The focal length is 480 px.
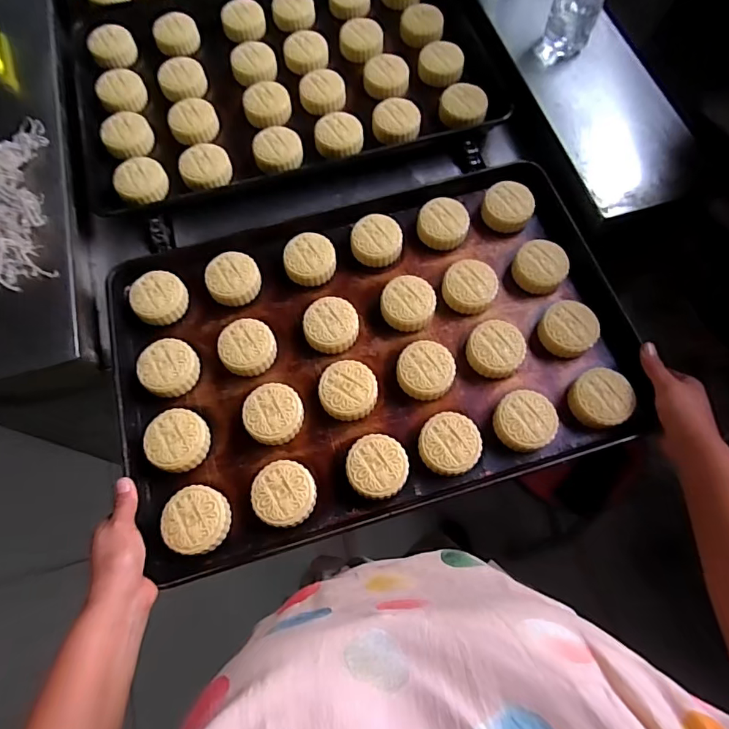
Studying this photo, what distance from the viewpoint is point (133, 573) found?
1.394ft

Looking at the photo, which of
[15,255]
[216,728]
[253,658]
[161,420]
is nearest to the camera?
[216,728]

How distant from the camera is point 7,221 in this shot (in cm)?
57.8

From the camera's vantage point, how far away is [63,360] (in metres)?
0.551

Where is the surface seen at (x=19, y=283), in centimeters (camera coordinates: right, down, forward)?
(-42.2, -9.8, 58.3)

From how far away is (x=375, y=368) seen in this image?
1.909ft

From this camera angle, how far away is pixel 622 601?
115.5 centimetres

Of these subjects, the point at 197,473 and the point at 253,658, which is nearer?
the point at 253,658

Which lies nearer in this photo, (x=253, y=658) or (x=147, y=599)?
(x=253, y=658)

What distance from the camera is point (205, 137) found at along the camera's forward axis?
0.688m

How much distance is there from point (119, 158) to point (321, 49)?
347 millimetres

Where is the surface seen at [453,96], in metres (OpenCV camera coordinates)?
(0.126, -0.383, 0.681)

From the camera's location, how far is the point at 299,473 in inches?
19.80

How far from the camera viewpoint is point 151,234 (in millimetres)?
648

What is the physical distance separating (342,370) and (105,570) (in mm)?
296

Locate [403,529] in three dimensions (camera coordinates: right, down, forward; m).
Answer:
(0.102, 0.435, 1.256)

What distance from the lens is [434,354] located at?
55.3 centimetres

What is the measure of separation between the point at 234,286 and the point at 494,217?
1.148ft

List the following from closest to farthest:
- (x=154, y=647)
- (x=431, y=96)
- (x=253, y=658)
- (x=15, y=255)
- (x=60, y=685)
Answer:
(x=253, y=658)
(x=60, y=685)
(x=15, y=255)
(x=431, y=96)
(x=154, y=647)

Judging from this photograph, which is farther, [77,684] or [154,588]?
[154,588]

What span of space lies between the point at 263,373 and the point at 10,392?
0.297 metres

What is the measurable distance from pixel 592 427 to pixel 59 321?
63.3 cm

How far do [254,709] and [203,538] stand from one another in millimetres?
274
